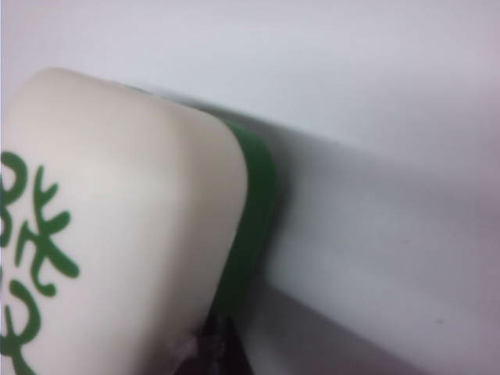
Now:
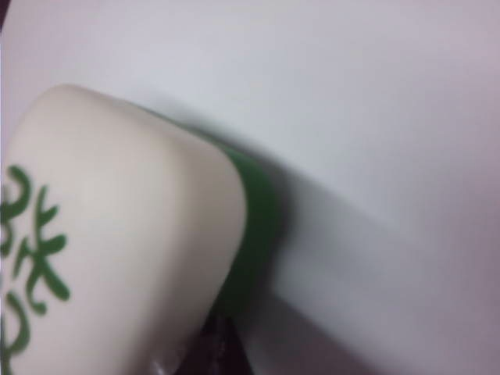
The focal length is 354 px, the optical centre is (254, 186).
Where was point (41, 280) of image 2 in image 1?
moved
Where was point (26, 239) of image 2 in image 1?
moved
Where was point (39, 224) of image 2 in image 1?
moved
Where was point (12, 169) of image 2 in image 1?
moved
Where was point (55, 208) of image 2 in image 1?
moved
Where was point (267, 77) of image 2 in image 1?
out of view
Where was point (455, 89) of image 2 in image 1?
out of view
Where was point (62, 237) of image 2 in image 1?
moved
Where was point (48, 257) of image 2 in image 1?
moved
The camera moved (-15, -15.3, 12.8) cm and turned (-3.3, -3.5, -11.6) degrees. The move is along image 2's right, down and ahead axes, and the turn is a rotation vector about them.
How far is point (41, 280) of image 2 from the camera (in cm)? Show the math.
Same point in image 1: it moved, so can't triangulate
Depth by eye ≈ 9.2 cm
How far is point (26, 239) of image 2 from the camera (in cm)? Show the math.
Same point in image 1: it moved, so can't triangulate
Depth by eye ≈ 9.7 cm
